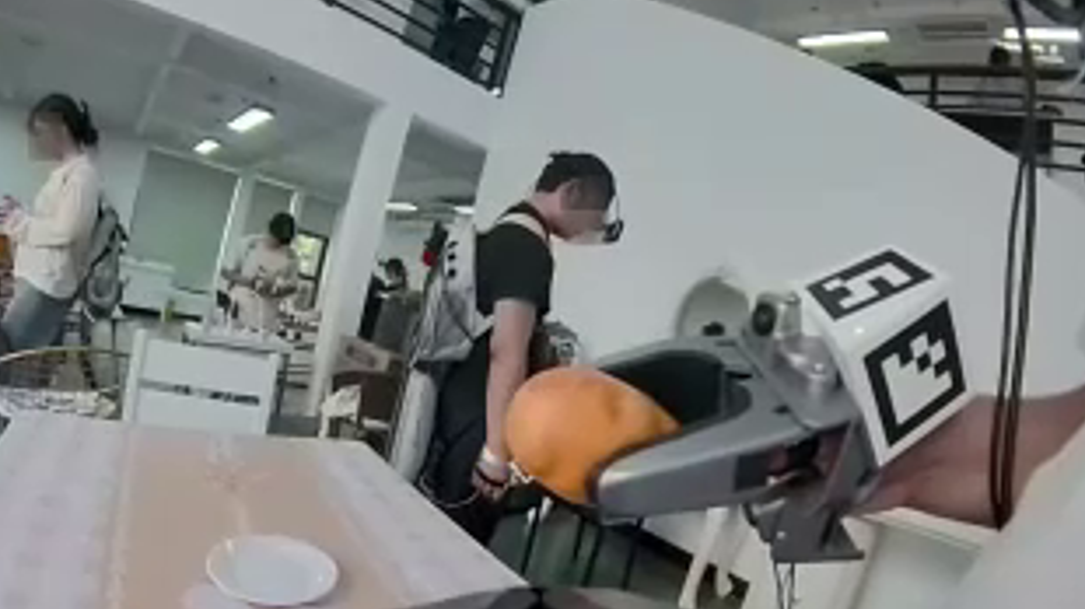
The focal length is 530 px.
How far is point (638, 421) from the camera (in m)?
0.217
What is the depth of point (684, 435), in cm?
21.0
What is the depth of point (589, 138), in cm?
304.3
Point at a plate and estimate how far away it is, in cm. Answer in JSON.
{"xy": [274, 568], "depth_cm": 50.5}
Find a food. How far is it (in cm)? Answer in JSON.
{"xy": [582, 428], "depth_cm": 21.2}
